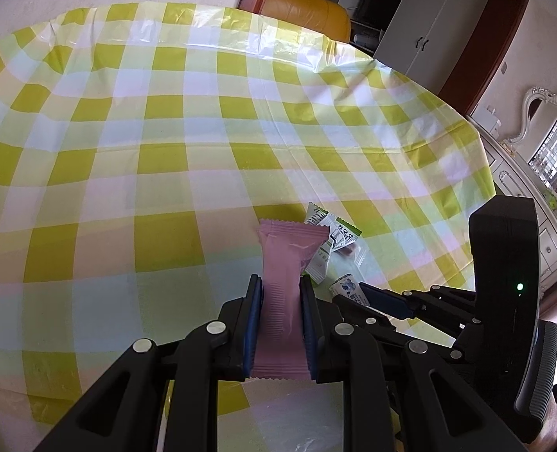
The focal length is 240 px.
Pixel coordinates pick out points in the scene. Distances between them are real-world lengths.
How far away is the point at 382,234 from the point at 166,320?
24.6 centimetres

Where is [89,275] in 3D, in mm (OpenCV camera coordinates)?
(-142, 37, 138)

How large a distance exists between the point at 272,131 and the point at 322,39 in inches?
11.84

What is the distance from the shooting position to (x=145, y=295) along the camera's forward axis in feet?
0.48

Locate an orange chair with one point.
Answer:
(307, 11)

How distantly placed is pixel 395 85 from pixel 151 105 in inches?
20.62

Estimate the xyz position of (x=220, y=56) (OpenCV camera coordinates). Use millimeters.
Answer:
(-103, -298, 340)

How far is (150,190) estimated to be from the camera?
0.672 ft

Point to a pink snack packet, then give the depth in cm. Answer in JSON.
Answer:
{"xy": [291, 245], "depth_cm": 12.2}

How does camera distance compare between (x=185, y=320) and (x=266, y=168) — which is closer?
(x=185, y=320)

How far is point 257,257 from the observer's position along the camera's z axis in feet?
0.65

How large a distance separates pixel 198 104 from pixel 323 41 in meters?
0.33

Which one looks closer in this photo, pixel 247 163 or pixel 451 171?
pixel 247 163

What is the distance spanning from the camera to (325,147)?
0.35 meters

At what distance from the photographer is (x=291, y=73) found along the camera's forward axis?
0.41 metres

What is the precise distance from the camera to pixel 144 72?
0.28m

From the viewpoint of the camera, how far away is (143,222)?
0.18m

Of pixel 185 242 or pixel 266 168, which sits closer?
pixel 185 242

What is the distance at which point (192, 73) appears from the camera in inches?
12.46
